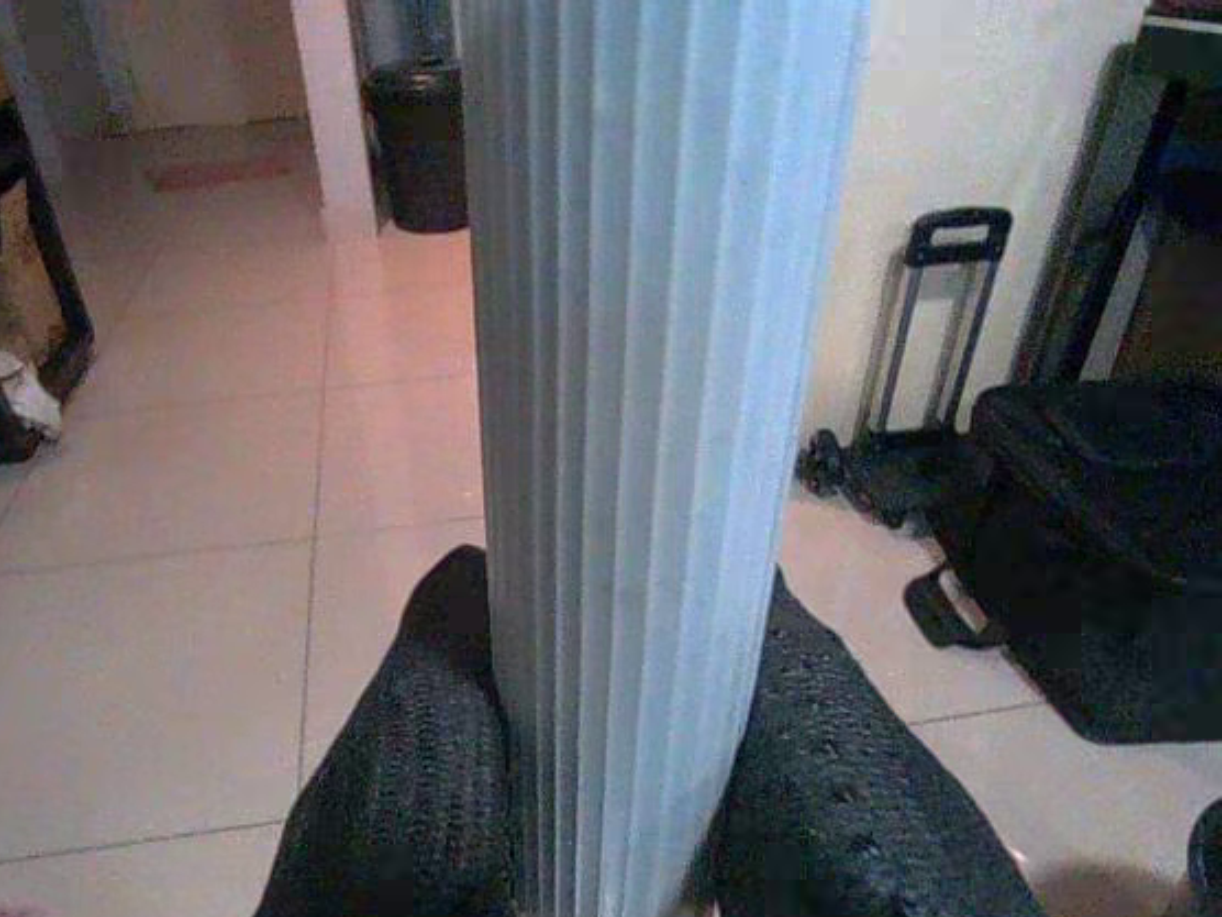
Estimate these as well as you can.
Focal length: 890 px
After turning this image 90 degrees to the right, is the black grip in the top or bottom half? bottom
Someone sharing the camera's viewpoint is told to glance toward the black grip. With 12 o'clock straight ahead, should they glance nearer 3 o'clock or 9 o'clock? 3 o'clock
